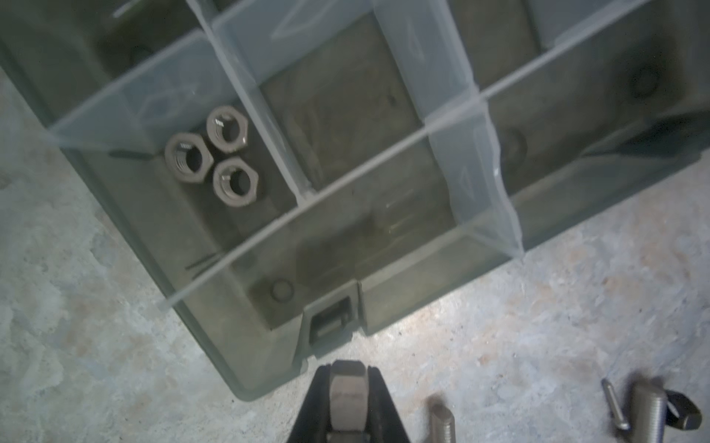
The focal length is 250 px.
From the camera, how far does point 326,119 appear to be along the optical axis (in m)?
0.14

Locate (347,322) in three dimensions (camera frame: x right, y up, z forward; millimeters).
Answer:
(2, -42, 126)

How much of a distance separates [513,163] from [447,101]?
0.242 feet

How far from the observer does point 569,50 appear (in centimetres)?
13.8

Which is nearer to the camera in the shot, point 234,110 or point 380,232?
point 234,110

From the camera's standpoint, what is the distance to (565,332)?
17.5 centimetres

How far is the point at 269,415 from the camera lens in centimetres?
18.3

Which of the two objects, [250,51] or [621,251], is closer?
[250,51]

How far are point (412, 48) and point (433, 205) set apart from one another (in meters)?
0.08

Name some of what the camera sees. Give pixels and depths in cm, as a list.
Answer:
- nut (347, 399): 7.2 cm

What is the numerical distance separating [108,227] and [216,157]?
0.272 ft

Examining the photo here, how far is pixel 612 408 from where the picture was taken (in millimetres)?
187

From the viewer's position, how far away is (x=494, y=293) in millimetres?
168

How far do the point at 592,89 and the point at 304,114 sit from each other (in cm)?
16.7

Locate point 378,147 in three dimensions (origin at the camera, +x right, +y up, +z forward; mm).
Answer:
(20, 48, 145)

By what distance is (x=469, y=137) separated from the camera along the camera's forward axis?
103 millimetres

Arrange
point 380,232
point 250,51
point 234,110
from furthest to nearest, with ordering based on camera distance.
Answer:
1. point 380,232
2. point 234,110
3. point 250,51

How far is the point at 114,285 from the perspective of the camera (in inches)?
6.31
